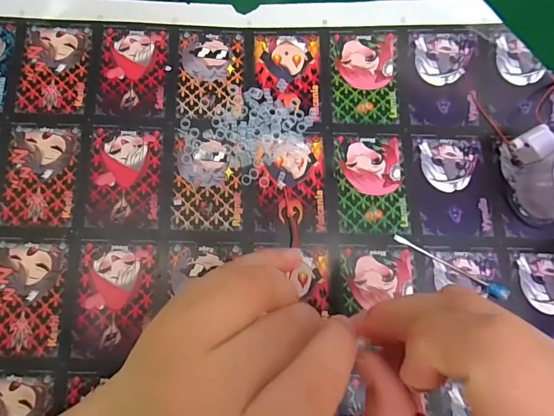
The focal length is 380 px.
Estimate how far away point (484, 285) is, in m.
0.291
